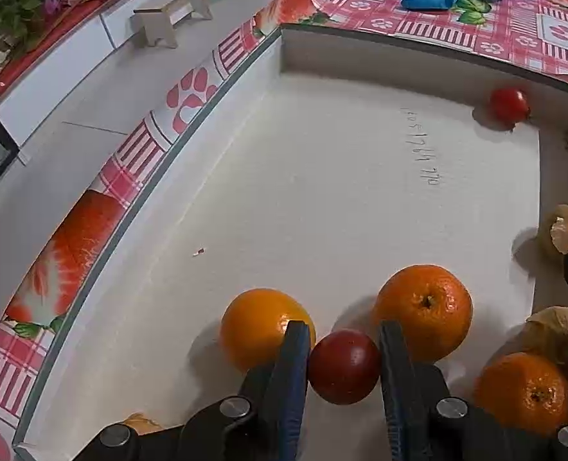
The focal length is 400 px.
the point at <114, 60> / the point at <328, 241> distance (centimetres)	158.5
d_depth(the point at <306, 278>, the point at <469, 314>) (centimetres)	4.6
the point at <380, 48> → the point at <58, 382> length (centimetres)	25.7
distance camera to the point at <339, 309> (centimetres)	16.8
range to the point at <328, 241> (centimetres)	18.7
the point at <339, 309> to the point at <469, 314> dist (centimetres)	5.6
